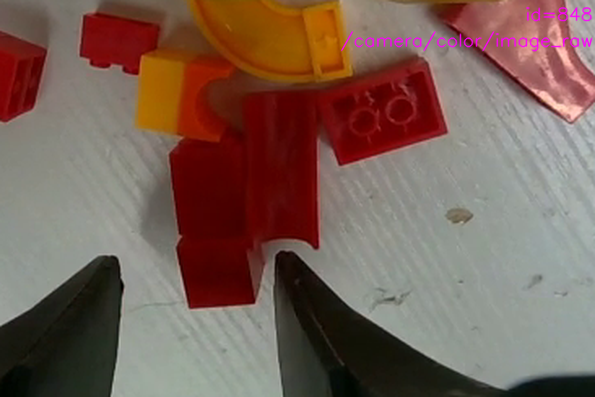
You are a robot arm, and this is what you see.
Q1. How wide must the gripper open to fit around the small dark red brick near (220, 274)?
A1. 0.7 in.

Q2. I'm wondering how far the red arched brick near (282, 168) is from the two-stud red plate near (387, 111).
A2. 1.0 in.

